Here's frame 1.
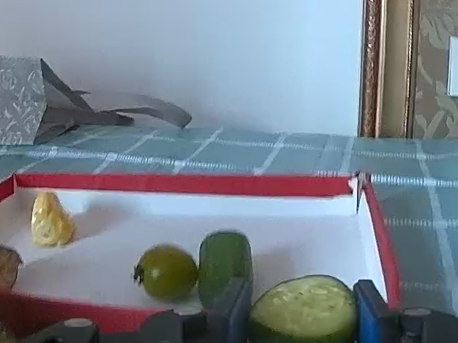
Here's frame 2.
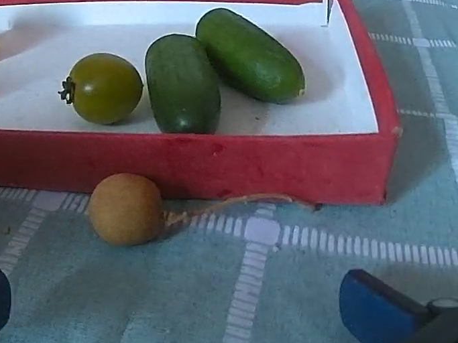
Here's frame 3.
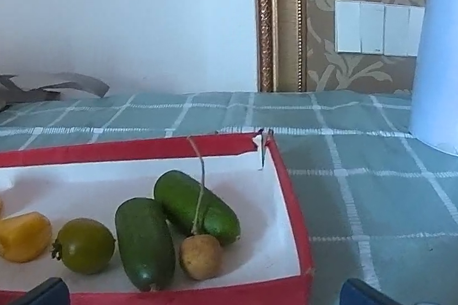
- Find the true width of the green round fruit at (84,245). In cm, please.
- Looks like 3.7cm.
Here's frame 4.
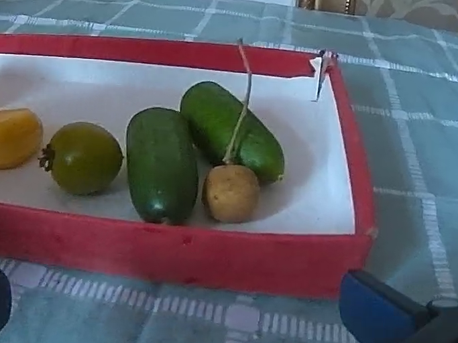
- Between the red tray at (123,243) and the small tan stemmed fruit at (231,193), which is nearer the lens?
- Looks like the red tray.
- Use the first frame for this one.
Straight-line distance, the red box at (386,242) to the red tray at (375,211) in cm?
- Straight line: 5.5cm.
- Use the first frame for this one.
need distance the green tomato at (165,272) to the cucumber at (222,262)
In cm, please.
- Straight line: 3.4cm.
